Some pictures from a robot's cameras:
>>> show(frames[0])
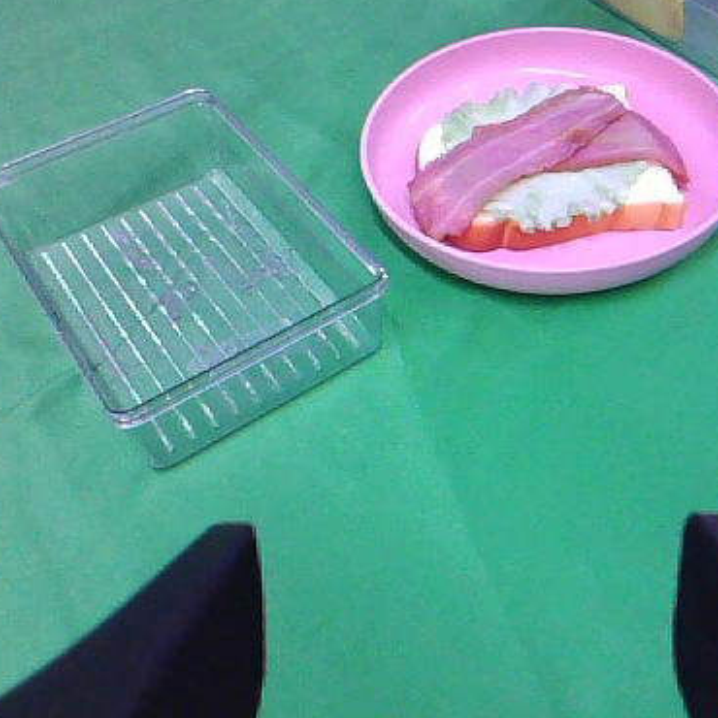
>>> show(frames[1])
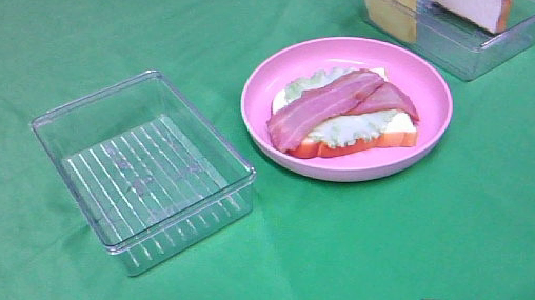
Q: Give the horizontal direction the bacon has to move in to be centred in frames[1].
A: left
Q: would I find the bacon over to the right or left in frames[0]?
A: right
